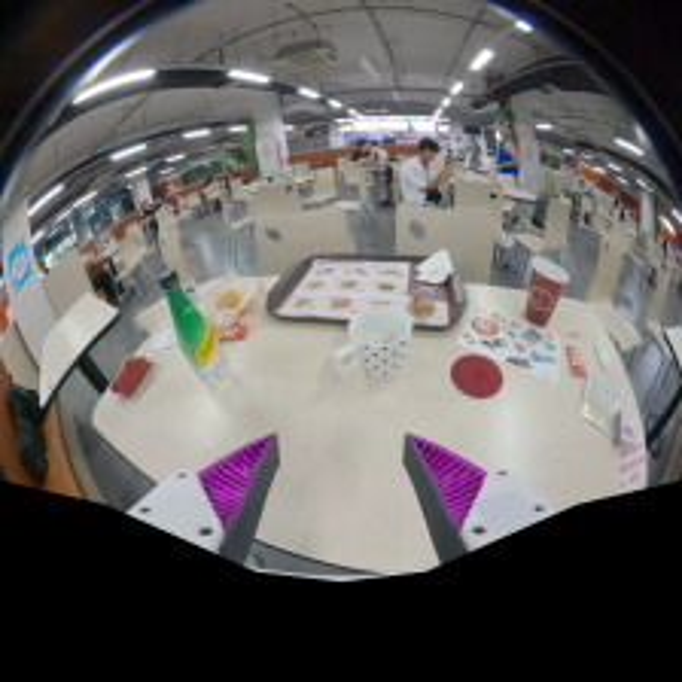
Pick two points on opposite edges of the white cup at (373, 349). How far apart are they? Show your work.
Real size ≈ 10.3 cm
Edges: (371, 375), (377, 308)
Apparent size = √((377 - 371)² + (375 - 308)²) = 67 px
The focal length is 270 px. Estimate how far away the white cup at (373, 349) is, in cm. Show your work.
Depth = focal length · real size / apparent size = 270 · 10.3 / 67 = 41.5 cm
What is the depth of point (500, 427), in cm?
30.6
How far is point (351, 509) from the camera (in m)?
0.26
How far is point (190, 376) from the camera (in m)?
0.45
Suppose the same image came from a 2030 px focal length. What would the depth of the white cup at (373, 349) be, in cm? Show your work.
Depth = focal length · real size / apparent size = 2030 · 10.3 / 67 = 312.1 cm
